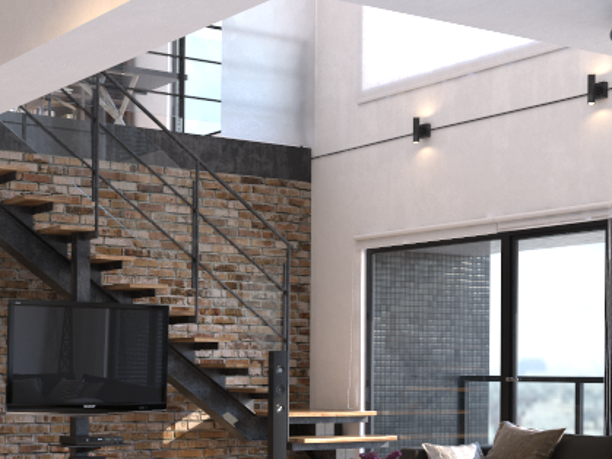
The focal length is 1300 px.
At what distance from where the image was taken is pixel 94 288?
9342mm

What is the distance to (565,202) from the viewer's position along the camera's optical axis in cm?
874

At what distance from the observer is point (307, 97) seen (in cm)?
1110

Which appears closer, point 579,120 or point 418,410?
point 579,120

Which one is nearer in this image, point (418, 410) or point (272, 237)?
point (418, 410)

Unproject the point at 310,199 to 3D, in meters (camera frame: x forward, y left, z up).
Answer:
(11.11, -0.03, 0.25)

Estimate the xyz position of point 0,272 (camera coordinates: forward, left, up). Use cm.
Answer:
(942, 223, -31)

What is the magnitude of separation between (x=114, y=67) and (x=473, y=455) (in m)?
4.31

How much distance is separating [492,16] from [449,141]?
6.03 m

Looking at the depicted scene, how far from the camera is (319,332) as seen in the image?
35.7 feet

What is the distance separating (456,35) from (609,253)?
2251 millimetres

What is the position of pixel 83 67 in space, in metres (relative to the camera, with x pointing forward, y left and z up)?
(5.07, 0.86, 0.62)

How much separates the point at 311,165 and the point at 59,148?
295 cm

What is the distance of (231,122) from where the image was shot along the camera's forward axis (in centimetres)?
1064

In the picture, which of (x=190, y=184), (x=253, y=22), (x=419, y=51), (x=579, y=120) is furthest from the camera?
(x=253, y=22)

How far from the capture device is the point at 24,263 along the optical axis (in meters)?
9.10

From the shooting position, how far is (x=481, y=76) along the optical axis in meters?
9.51

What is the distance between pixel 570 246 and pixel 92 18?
512cm

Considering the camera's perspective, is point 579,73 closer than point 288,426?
Yes

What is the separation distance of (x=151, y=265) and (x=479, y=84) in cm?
286

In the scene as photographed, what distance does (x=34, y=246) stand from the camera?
9.10m

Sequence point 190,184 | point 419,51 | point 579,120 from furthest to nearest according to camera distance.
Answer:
point 419,51
point 190,184
point 579,120

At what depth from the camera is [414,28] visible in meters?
10.1
